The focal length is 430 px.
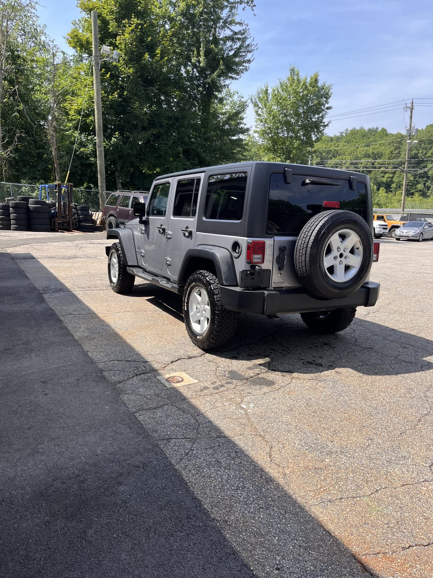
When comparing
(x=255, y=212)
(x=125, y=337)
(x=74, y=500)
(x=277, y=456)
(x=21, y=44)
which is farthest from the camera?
(x=21, y=44)

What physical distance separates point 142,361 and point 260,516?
2.53 m

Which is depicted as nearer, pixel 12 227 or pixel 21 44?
pixel 12 227

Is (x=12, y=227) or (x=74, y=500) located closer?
(x=74, y=500)

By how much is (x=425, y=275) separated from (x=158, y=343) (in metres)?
9.12

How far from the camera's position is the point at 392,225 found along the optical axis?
99.4 ft

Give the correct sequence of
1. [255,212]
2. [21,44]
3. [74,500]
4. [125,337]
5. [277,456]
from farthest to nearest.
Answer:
[21,44] > [125,337] > [255,212] > [277,456] > [74,500]

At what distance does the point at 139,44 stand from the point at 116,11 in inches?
93.4

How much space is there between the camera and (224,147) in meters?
36.0

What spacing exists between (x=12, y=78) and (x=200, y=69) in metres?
14.3

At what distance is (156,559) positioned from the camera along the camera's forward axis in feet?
6.65

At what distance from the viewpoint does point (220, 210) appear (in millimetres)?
4844

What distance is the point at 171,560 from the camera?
2.02 m

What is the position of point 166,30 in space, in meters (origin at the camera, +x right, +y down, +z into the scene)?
(-4.06, -20.81, 34.56)

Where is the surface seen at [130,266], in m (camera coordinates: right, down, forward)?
(-1.44, -0.37, 7.18)

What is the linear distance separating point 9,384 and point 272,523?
274 cm

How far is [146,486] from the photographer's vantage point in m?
2.55

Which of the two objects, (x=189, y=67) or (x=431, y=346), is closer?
(x=431, y=346)

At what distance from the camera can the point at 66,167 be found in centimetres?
2825

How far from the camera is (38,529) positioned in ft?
7.15

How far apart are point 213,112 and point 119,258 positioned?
33795 mm

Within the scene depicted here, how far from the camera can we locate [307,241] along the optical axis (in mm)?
4266

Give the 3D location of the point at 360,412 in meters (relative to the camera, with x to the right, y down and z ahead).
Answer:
(1.21, 1.04, 3.62)
